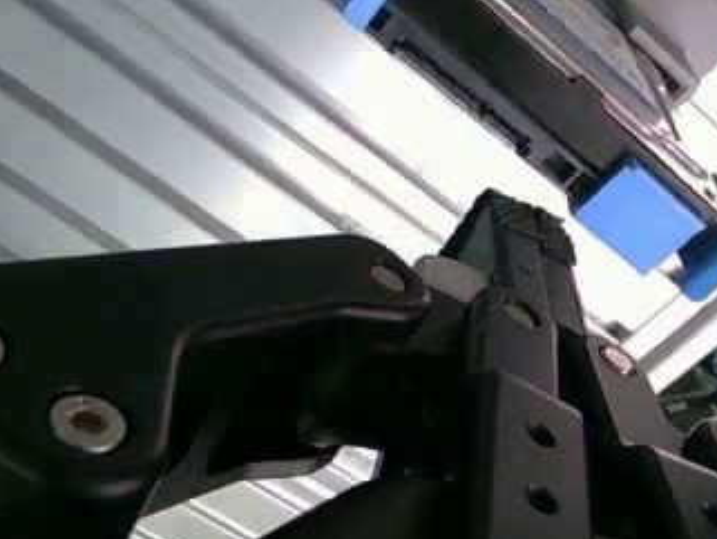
Q1. Roughly how far is pixel x=273, y=282 from pixel x=367, y=535 in the actual scene?
A1. about 3.3 centimeters

Q2. Check if pixel x=273, y=282 is closer to camera than pixel x=416, y=213.
A2. yes

Q3. I need to know which of pixel x=204, y=341 and pixel x=421, y=350 is farther from the camera.
A3. pixel x=421, y=350

Q4. How far apart are pixel x=204, y=341 and pixel x=369, y=383 in real space, point to point?
A4. about 2.7 centimeters

Q5. Depth comparison between pixel x=367, y=535 and pixel x=369, y=383: which is farther?
A5. pixel x=369, y=383

Q6. Give me the direct distance from pixel x=416, y=213 to pixel x=421, y=350.
A6. about 28.3 centimeters

